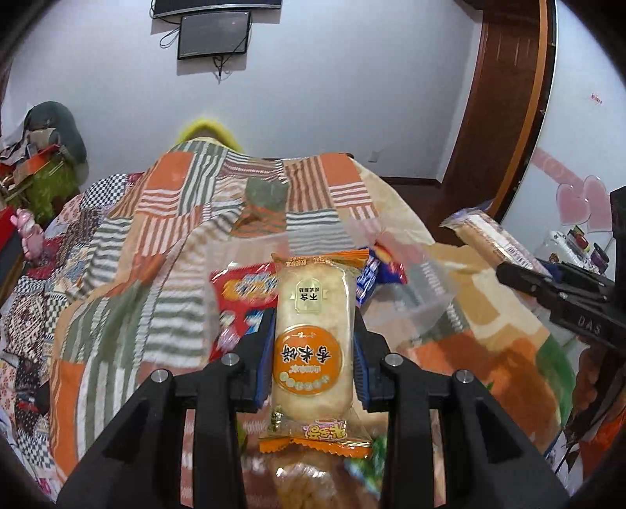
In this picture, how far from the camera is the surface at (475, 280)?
Around 33.2 cm
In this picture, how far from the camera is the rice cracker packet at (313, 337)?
Around 9.2 cm
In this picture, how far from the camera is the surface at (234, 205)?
Around 49.1 cm
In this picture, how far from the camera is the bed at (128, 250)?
Around 40.1 cm
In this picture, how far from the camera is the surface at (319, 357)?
Around 8.8 cm
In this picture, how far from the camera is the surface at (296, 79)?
Around 119.8 cm
